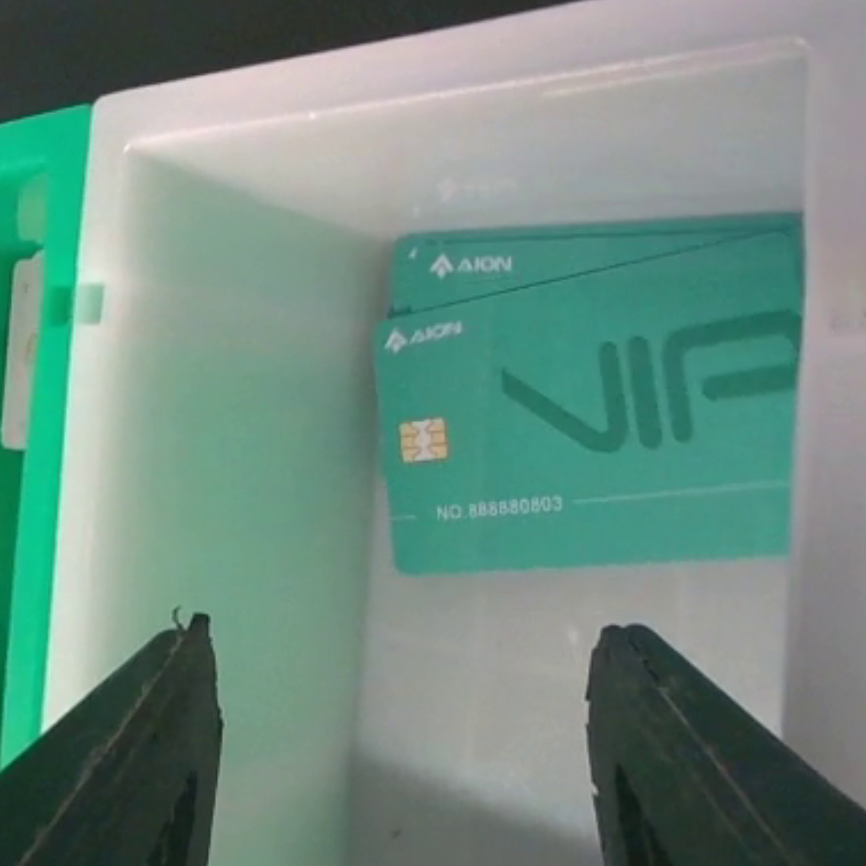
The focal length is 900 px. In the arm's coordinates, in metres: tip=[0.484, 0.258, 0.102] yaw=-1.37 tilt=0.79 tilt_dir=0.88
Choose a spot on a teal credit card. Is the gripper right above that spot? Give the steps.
Teal credit card: at (599, 415)
Going straight down, the gripper lands at: (651, 587)
Gap right in the picture ≈ -0.006 m
Gap up in the picture ≈ 0.033 m
Picture right, in the arm's axes = (cos(yaw), sin(yaw)) = (cos(-1.37), sin(-1.37)) = (0.199, -0.980)
Picture up, in the arm's axes = (-sin(yaw), cos(yaw)) = (0.980, 0.199)
Move = gap right × picture right + gap up × picture up = -0.006 × (0.199, -0.980) + 0.033 × (0.980, 0.199) = (0.031, 0.012) m
Goal = tip + move = (0.484, 0.258) + (0.031, 0.012) = (0.515, 0.270) m
Length of the move = √(0.031² + 0.012²) = 0.033 m
Lined up (within 0.02 m)? 0.033 ≥ 0.02, so no
